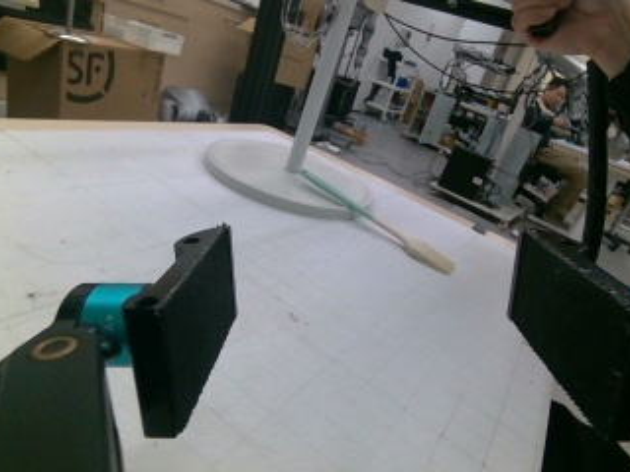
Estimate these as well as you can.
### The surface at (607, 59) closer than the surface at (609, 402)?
No

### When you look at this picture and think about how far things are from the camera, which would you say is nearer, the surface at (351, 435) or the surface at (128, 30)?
surface at (351, 435)

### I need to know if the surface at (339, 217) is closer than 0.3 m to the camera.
No

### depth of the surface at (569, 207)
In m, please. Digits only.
3.501

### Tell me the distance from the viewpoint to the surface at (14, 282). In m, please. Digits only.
0.237

